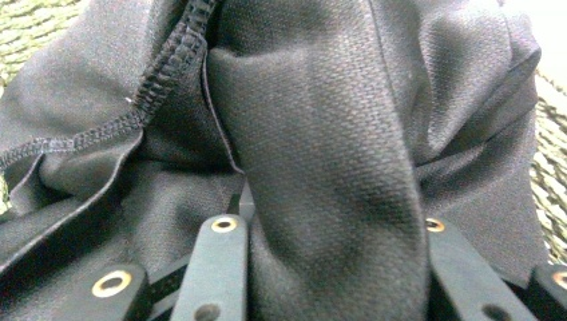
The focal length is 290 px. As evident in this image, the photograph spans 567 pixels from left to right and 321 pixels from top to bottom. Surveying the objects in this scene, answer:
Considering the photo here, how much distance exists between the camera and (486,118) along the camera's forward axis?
104mm

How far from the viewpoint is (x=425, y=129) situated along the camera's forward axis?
9.4cm

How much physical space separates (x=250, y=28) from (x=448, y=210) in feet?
0.30

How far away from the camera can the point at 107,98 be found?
3.89 inches

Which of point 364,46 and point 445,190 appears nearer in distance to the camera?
point 364,46

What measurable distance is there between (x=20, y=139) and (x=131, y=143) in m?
0.06

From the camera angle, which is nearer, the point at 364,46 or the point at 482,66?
the point at 364,46

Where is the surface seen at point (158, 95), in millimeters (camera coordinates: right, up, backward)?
(-38, 20, -87)

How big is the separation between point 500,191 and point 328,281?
0.09m

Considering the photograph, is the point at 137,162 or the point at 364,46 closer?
the point at 364,46

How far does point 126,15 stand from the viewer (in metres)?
0.10

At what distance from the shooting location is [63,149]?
108 millimetres

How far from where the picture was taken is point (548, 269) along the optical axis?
0.210 feet

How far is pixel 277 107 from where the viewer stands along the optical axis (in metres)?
0.07

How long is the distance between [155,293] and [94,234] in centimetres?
4.5

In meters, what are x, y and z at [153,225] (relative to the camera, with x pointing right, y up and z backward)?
(-0.043, -0.021, -0.095)

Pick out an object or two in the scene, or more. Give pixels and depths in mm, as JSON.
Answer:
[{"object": "black garment", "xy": [321, 154], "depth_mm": 64}]

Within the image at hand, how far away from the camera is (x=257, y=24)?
7.4cm
